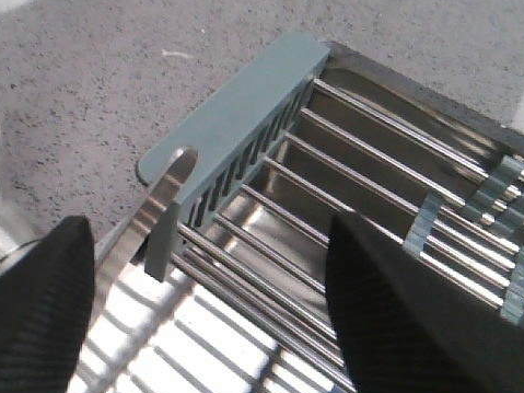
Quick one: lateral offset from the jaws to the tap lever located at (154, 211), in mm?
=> Left 18 millimetres.
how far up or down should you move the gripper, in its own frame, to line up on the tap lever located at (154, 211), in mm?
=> Down 29 millimetres.
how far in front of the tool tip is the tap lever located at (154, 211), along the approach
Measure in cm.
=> 6.9 centimetres.
